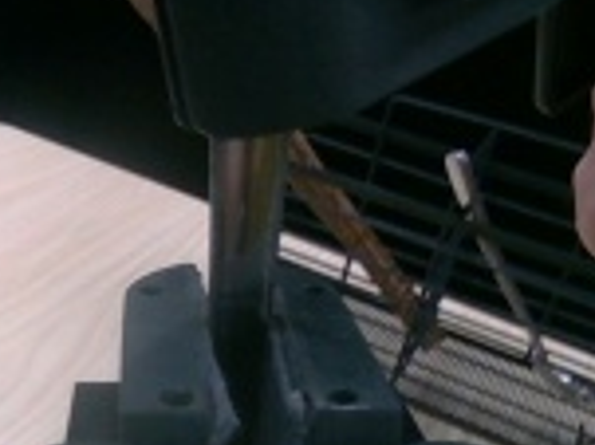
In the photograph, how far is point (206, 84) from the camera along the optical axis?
7.2 cm

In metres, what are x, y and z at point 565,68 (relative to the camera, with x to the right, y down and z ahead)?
(0.039, -0.022, 0.138)

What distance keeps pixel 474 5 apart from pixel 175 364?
0.142 ft

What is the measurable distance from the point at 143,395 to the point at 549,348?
1.622 ft

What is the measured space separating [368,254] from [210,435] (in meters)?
0.37

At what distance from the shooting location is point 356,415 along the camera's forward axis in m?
0.08

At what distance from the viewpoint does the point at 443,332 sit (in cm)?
52.6

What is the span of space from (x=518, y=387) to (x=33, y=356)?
0.27m

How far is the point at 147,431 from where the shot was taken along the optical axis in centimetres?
7.5

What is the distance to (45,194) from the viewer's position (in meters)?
0.60

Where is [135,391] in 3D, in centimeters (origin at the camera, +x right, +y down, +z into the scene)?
(-1.5, 1.6, 7.8)

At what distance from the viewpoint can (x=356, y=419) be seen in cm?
7.8

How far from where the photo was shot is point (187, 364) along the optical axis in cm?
8.3

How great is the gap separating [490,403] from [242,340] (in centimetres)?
41.5

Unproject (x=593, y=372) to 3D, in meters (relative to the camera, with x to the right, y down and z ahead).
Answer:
(0.170, 0.089, 0.534)

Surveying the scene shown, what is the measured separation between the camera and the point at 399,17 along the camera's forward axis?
2.97 inches

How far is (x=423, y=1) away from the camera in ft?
0.25
